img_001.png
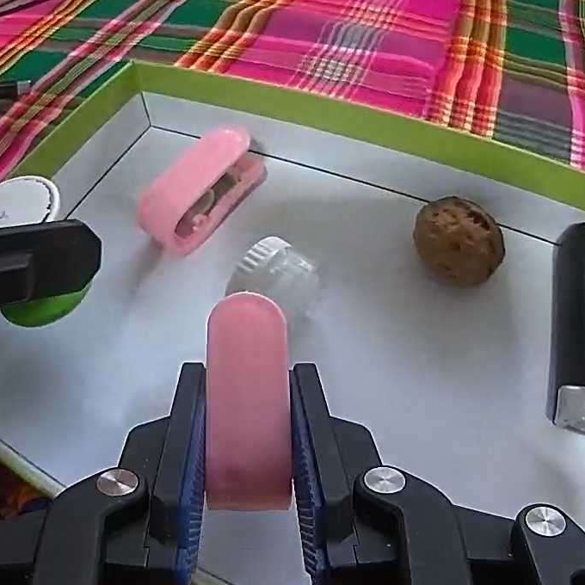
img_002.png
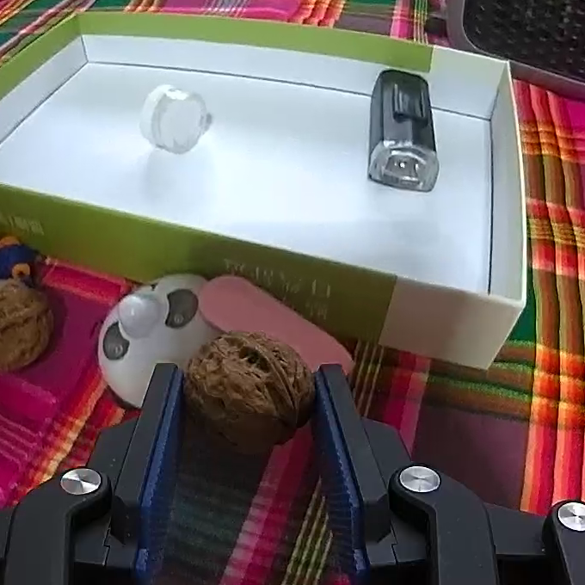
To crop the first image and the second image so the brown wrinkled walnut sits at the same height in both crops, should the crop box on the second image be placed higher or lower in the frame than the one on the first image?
lower
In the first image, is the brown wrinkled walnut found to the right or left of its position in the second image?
right
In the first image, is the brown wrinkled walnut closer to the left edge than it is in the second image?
no
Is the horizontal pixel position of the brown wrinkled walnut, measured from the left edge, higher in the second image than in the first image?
no
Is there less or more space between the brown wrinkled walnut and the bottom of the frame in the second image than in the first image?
less
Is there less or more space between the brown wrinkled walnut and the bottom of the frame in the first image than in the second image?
more
